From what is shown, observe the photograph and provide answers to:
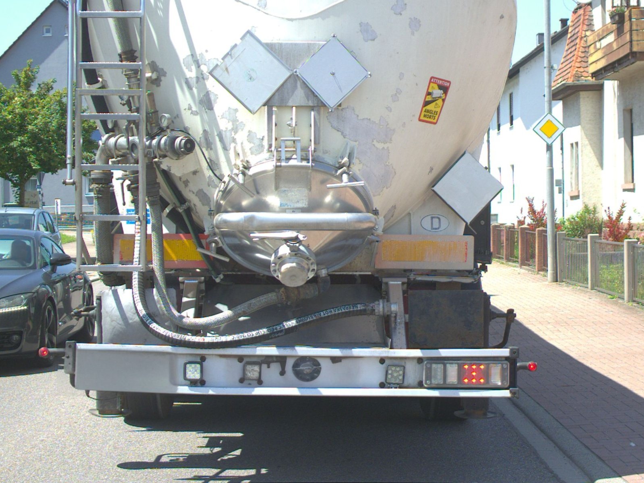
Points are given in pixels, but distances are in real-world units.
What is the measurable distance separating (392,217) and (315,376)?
0.98 metres

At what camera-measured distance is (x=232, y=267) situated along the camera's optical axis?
736 centimetres

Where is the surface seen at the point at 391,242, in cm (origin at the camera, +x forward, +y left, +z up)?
(756, -38, -1)

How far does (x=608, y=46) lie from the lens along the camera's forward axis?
31147mm

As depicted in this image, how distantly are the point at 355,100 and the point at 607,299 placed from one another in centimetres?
1327

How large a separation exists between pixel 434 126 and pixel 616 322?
9.75 meters

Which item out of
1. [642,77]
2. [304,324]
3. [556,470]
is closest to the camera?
[304,324]

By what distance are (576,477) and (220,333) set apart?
2.30m

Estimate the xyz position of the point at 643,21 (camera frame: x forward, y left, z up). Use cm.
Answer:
(2766, -646, 439)

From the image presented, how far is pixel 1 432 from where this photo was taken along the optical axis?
30.8 feet

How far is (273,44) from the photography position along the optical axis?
6986 millimetres

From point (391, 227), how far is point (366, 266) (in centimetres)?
31

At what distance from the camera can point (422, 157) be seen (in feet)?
24.1

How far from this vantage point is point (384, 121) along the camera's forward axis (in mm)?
7097

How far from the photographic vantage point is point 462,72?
7.31 m

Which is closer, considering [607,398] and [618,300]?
[607,398]

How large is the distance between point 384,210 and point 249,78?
1.00 meters

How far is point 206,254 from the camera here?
7578mm

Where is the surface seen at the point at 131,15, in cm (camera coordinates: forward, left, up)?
(722, 100, 118)

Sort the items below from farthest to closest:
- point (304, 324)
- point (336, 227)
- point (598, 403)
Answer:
point (598, 403), point (304, 324), point (336, 227)

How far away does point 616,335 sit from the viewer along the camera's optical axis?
50.7 feet

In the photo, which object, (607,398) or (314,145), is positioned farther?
(607,398)

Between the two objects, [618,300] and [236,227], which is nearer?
[236,227]
